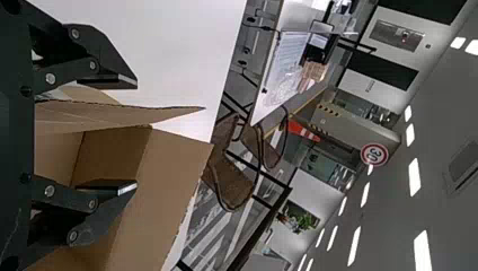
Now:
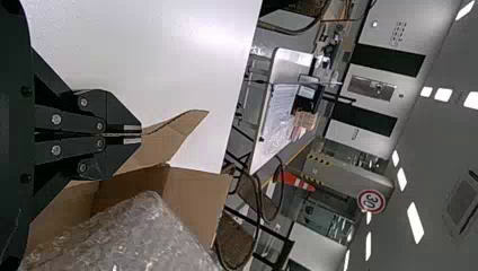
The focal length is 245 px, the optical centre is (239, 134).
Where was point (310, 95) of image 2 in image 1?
[322, 44]
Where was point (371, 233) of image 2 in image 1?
[370, 183]
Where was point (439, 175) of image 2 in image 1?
[448, 134]
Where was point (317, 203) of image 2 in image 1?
[321, 152]
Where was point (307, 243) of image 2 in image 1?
[307, 188]
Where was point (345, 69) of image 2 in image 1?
[370, 12]
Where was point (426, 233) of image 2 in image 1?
[423, 187]
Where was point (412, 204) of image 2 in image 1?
[414, 161]
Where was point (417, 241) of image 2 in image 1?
[412, 194]
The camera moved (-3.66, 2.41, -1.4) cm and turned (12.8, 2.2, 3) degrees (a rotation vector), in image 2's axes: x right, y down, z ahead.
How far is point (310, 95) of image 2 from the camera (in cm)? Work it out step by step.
In image 1: (322, 44)
Lens distortion: small
Without the rotation = (322, 44) rotated by (-12.8, -2.2, -3) degrees = (304, 99)
Disparity in x = 304 - 310 = -6 px, too small to triangulate
Depth by eye ≈ 139.8 cm
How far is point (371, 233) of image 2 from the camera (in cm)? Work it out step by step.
In image 1: (370, 183)
Lens distortion: small
Without the rotation = (370, 183) rotated by (-12.8, -2.2, -3) degrees = (371, 235)
Disparity in y = 235 - 233 = 2 px, too small to triangulate
Depth by eye ≈ 760.0 cm
